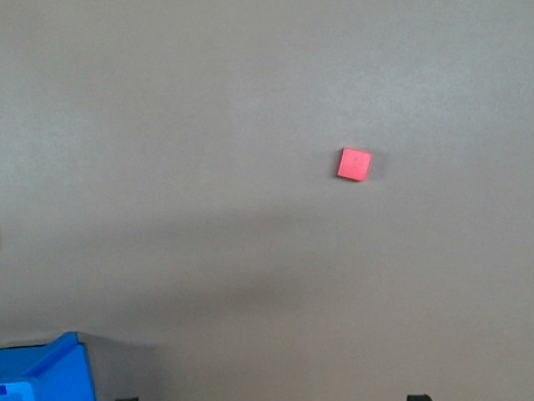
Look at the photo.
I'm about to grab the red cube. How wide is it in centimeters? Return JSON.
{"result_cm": 3.5}

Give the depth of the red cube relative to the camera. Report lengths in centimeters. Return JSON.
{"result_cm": 55.9}

